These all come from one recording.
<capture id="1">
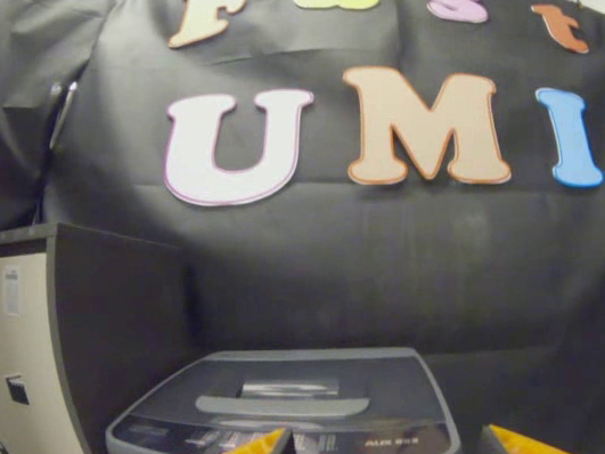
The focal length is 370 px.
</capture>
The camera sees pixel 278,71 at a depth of 18.5 inches.
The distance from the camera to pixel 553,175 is 16.1 inches.
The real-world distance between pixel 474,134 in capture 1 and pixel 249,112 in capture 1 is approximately 11.0 inches.
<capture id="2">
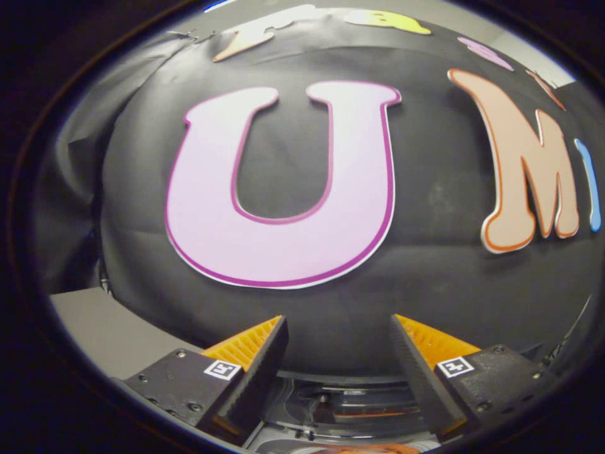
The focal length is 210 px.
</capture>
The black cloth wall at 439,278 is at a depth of 6.6 inches.
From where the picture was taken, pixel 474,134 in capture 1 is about 16.4 inches away.
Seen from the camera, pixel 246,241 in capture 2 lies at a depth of 7.8 inches.
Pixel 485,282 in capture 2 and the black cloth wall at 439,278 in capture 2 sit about 2.7 inches from each other.
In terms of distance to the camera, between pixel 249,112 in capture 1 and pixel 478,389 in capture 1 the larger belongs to pixel 249,112 in capture 1.
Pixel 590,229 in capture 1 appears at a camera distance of 15.3 inches.
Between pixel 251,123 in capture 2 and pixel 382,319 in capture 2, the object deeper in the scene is pixel 251,123 in capture 2.
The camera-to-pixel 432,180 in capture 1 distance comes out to 16.2 inches.
